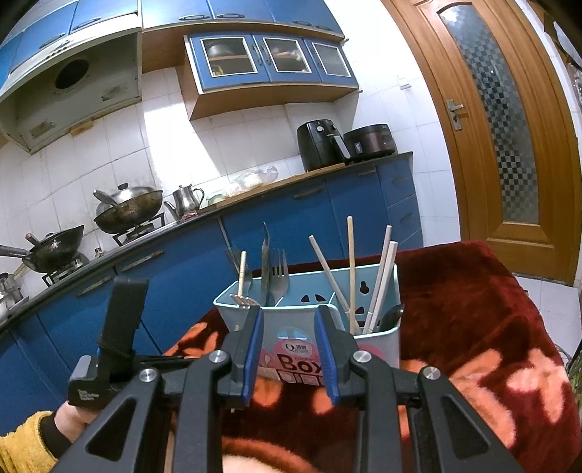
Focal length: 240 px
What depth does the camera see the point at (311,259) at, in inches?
About 37.3 in.
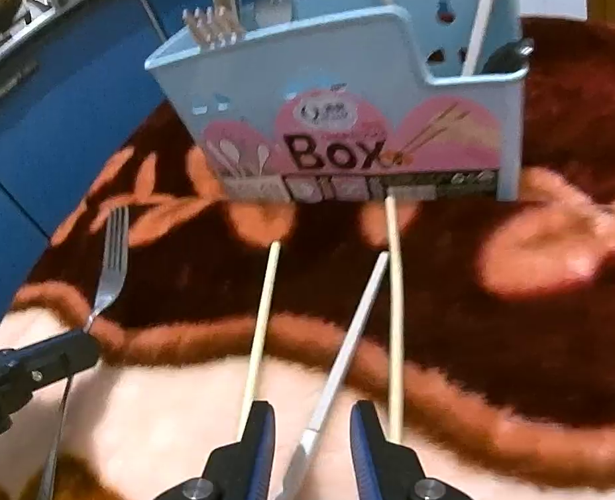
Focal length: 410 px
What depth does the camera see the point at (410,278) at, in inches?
About 7.0 in.
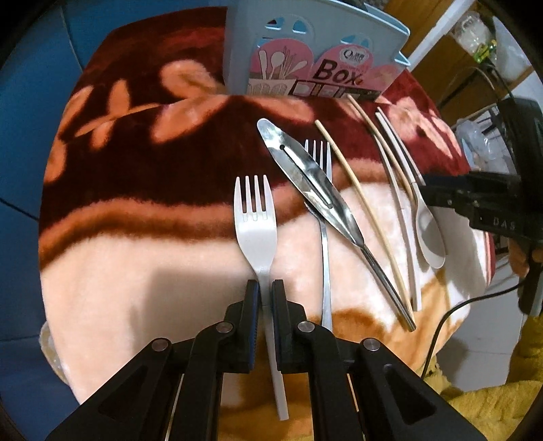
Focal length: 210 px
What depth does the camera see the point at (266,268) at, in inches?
About 4.8 in.
